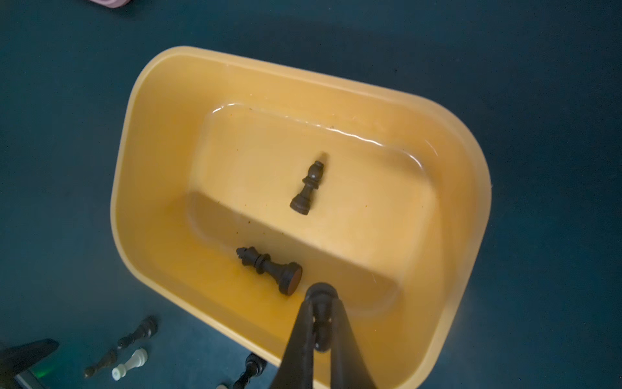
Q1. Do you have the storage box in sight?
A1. yes

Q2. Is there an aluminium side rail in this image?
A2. no

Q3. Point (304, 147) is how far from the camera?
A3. about 0.198m

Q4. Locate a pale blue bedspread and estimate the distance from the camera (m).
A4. This image doesn't seem to have a pale blue bedspread in it.

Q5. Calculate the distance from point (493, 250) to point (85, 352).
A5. about 0.488m

